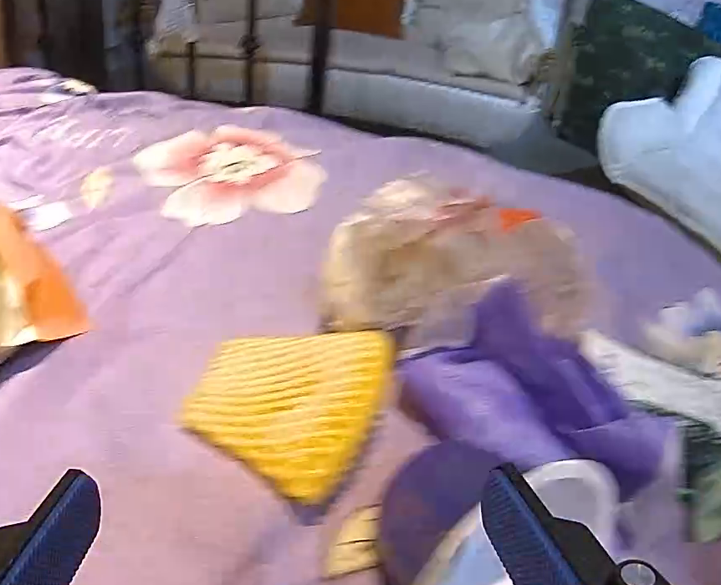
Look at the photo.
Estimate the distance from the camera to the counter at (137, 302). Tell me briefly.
Depth: 0.294 m.
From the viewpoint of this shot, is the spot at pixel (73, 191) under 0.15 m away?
no
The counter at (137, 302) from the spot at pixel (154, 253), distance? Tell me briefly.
Best guess: 0.050 m.
